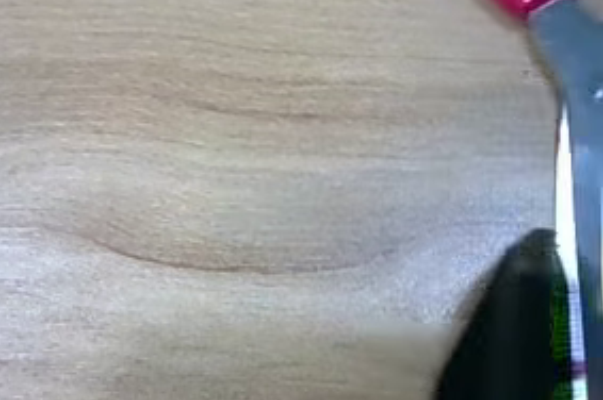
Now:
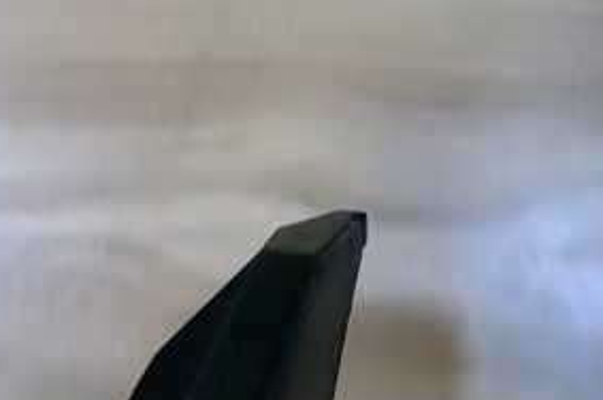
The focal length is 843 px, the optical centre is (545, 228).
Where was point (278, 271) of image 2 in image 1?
on the gripper
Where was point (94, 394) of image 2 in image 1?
out of view
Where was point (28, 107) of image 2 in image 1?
out of view
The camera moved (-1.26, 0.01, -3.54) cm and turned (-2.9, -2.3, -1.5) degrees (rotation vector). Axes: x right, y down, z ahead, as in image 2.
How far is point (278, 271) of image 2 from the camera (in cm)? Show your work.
Same point in image 1: it moves with the camera, so can't triangulate
Depth by eye ≈ 9.6 cm
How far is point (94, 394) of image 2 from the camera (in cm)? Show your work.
Same point in image 1: out of view, so can't triangulate
Depth by eye ≈ 14.8 cm
